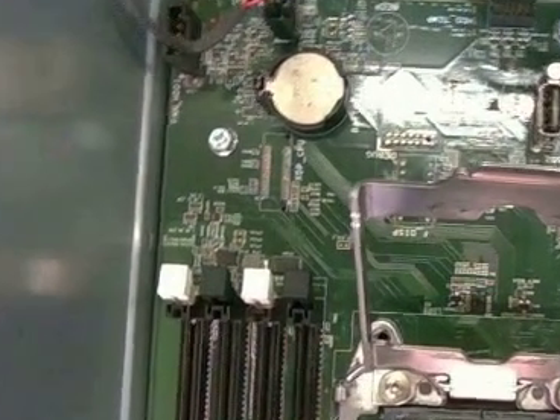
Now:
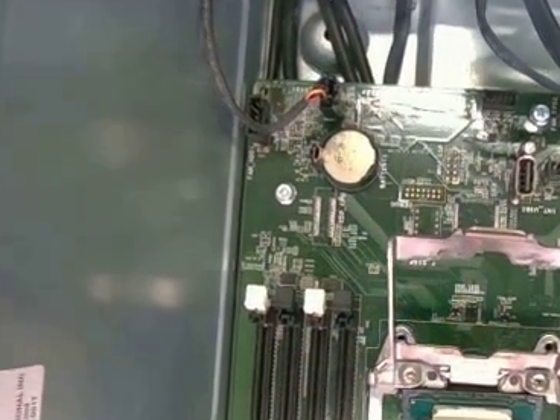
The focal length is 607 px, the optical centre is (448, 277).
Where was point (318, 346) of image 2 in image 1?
[268, 348]
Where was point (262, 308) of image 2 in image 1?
[184, 296]
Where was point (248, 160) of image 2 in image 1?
[172, 97]
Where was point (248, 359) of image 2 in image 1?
[172, 369]
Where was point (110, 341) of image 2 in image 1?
out of view
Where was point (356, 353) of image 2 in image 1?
[321, 359]
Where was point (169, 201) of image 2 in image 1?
[16, 130]
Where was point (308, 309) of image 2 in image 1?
[248, 297]
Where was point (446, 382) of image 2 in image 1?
[445, 397]
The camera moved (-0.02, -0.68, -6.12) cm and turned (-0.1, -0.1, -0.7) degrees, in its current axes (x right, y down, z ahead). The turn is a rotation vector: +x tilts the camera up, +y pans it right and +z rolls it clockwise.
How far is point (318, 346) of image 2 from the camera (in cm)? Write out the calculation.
In image 1: (268, 348)
Lens distortion: small
With the camera's turn undone = (268, 348) rotated by (0.1, 0.1, 0.7) degrees = (268, 345)
Disparity in x = 268 − 318 = -50 px
Pixels from centre = 268 − 448 = -180 px
Depth = (focal length × move right − pixels from centre × move ahead) / disparity = (607 × (-0.02) − (-180) × (-6.12)) / (-50) = (-12.14 − 1101.6) / (-50) = -1113.74 / (-50) = 22.3 cm
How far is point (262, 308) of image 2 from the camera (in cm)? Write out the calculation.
In image 1: (184, 296)
Lens distortion: small
With the camera's turn undone = (184, 296) rotated by (0.1, 0.1, 0.7) degrees = (185, 292)
Disparity in x = 185 − 262 = -77 px
Pixels from centre = 185 − 448 = -263 px
Depth = (focal length × move right − pixels from centre × move ahead) / disparity = (607 × (-0.02) − (-263) × (-6.12)) / (-77) = (-12.14 − 1609.56) / (-77) = -1621.7 / (-77) = 21.1 cm
